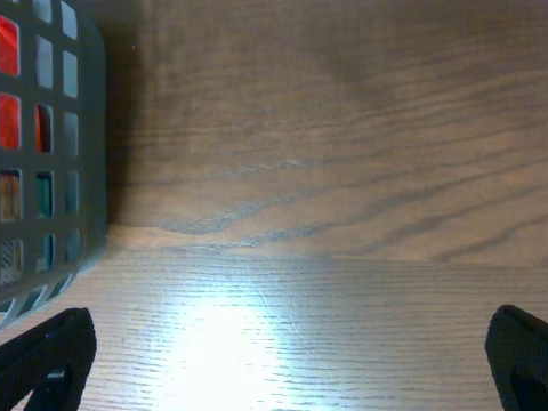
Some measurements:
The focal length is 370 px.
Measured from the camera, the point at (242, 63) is 10.2 inches away.
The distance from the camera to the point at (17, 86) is 7.4 inches.
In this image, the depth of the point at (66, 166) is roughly 8.9 inches.
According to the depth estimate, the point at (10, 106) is 7.5 inches from the camera.
